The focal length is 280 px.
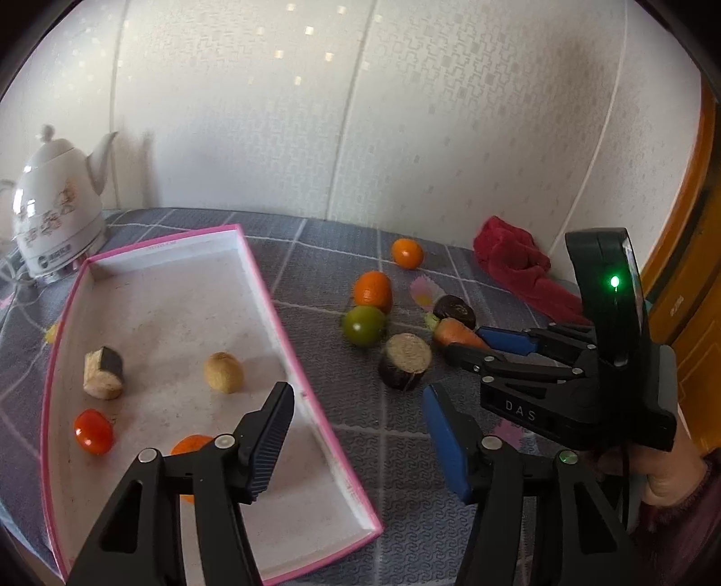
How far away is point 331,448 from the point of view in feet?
0.429

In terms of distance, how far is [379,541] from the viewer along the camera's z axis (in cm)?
11.7

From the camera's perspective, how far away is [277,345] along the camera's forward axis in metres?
0.189

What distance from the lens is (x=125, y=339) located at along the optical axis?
0.168 metres

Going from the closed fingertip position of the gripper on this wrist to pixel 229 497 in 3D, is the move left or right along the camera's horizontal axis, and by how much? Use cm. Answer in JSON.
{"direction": "left", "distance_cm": 3.4}

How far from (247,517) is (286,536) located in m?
0.024

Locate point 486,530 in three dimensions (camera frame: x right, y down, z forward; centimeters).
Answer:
(2.8, 4.7, 4.2)

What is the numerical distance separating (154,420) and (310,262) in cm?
21.9

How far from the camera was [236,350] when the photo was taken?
0.192 metres

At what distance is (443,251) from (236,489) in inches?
14.99

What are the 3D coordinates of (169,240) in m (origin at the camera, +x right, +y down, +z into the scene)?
(-0.198, -0.078, 0.233)

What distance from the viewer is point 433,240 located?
1.339 ft

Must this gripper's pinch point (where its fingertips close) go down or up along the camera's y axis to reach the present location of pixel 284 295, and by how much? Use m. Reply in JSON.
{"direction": "up", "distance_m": 0.052}

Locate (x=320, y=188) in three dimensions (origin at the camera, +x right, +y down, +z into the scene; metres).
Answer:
(-0.052, -0.173, 0.353)

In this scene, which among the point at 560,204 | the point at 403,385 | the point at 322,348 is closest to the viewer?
the point at 403,385

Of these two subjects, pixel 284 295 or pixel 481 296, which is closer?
pixel 284 295

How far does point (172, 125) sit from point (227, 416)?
1.298ft

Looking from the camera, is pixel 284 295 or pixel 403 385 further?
pixel 284 295

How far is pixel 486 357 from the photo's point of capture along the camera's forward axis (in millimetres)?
172

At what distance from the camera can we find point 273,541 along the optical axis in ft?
0.347

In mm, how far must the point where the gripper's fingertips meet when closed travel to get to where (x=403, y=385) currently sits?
71

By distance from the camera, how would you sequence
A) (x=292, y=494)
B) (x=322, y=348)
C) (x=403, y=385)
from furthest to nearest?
(x=322, y=348) > (x=403, y=385) > (x=292, y=494)

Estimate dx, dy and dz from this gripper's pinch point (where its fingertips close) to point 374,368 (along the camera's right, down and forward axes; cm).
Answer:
(1.3, 0.6, 7.9)

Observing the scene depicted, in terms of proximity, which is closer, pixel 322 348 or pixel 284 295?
pixel 322 348

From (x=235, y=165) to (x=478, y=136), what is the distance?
336 millimetres

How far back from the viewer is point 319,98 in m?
0.266

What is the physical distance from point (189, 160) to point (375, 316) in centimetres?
35.5
